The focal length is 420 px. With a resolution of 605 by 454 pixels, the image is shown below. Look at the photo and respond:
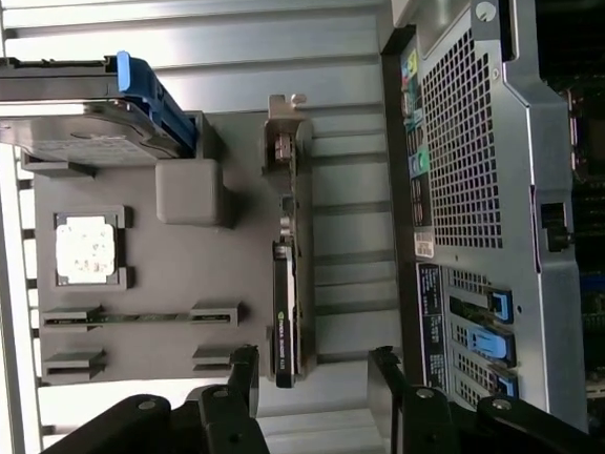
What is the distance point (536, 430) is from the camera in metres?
0.089

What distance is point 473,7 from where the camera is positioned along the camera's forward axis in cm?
18.5

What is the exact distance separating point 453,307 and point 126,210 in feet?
0.842

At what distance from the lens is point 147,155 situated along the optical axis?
0.881ft

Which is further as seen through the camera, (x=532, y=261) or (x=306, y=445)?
(x=306, y=445)

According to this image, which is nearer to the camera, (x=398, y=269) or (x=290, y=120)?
(x=290, y=120)

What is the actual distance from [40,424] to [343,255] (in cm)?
28.4

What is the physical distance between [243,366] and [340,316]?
0.212 m

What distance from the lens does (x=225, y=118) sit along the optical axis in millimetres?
327

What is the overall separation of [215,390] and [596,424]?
349mm

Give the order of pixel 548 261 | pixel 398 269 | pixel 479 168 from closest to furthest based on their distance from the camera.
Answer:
pixel 548 261 → pixel 479 168 → pixel 398 269

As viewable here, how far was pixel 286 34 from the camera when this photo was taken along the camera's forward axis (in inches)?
13.17

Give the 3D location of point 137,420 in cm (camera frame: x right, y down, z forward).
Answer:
(-3.7, 4.3, 8.9)

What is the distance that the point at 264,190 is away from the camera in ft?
1.073

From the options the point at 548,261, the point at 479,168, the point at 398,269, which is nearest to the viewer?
the point at 548,261

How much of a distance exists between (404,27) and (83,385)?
363 millimetres

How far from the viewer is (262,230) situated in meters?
0.326

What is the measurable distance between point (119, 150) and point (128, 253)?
100 millimetres

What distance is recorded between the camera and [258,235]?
12.85 inches

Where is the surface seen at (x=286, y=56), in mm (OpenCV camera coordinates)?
(-13, -136, 334)

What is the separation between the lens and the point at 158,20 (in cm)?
33.1

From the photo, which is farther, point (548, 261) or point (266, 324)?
point (266, 324)

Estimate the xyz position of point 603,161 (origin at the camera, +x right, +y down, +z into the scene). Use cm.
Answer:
(23.2, -5.0, 32.3)
